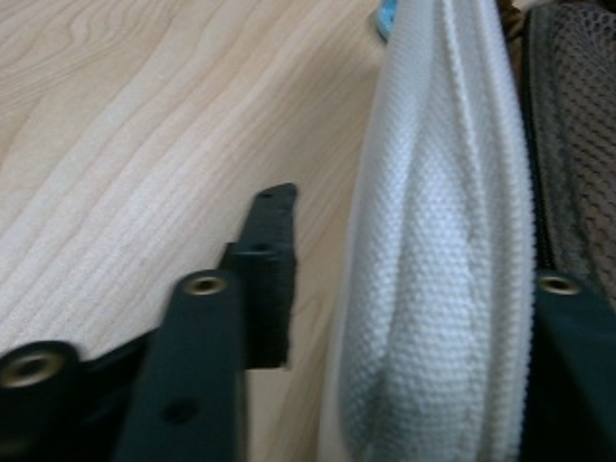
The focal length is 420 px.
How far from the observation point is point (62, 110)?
16.9 centimetres

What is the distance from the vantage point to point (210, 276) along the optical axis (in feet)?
0.268

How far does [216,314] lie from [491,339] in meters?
0.046

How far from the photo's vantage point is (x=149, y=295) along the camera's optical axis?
13.8 cm

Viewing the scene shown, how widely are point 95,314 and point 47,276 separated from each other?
0.021m

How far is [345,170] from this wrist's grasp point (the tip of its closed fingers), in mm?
80

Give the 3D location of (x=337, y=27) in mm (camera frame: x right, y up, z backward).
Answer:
(17, 118, -242)

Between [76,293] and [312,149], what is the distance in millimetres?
107

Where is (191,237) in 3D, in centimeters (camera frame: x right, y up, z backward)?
(-4.1, -0.2, -15.1)

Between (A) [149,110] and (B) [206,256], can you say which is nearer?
(B) [206,256]

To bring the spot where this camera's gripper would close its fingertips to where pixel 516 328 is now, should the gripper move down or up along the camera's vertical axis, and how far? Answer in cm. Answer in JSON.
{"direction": "down", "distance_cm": 2.0}

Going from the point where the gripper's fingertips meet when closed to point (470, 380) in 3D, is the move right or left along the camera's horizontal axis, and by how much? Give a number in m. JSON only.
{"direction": "right", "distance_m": 0.017}

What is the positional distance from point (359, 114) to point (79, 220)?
0.428ft

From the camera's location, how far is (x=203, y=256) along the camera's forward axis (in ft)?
0.488

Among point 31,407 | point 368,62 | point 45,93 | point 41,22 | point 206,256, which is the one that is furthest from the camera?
point 368,62

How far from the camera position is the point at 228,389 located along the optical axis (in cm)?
5.5

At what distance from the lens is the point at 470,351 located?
0.067 metres

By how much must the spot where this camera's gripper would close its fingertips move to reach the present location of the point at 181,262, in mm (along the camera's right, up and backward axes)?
(-53, -15, -38)

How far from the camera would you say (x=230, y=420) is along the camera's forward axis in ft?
0.166

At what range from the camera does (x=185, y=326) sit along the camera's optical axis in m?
0.068

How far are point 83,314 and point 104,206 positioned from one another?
40 mm

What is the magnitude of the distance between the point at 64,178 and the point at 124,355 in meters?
0.106

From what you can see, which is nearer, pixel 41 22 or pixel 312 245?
pixel 312 245

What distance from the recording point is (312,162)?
182mm

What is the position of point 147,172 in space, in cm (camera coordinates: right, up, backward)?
(-6.1, 2.2, -16.2)

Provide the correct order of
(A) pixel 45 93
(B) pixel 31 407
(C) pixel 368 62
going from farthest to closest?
1. (C) pixel 368 62
2. (A) pixel 45 93
3. (B) pixel 31 407
